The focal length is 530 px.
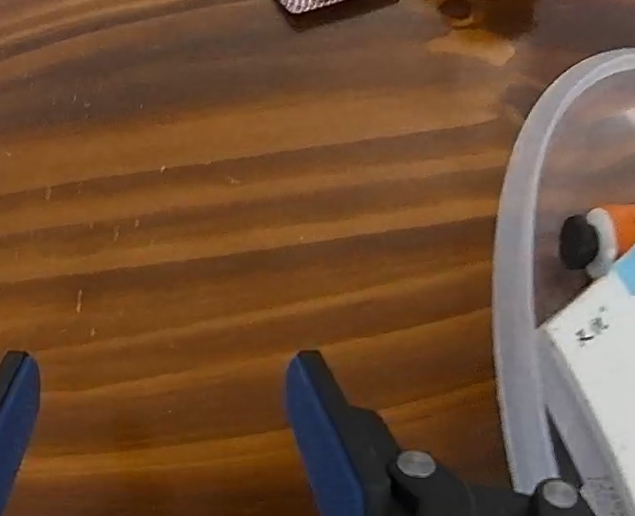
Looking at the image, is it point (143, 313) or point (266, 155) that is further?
point (266, 155)

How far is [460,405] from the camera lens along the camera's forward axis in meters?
0.15

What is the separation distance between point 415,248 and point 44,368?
0.12 meters

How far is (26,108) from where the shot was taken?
0.19 m

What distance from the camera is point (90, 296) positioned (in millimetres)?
157

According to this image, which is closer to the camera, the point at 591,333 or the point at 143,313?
the point at 591,333

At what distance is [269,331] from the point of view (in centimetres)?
15.7

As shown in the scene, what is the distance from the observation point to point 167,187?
176mm

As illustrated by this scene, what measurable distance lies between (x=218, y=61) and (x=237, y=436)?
0.477ft

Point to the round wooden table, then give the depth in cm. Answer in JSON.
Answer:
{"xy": [171, 175], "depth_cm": 17.8}

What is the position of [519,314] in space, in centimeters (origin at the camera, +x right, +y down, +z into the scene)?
(5.2, 1.4, 12.7)

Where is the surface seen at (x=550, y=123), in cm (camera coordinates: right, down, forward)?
(7.8, -4.0, 15.4)

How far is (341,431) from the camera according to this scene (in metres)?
0.09

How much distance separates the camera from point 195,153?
182 millimetres

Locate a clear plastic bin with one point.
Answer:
(524, 157)

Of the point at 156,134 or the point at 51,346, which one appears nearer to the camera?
the point at 51,346

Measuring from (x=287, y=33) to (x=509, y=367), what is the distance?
6.33 inches

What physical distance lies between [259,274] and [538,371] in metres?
0.09

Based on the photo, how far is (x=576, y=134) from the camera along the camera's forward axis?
166 mm
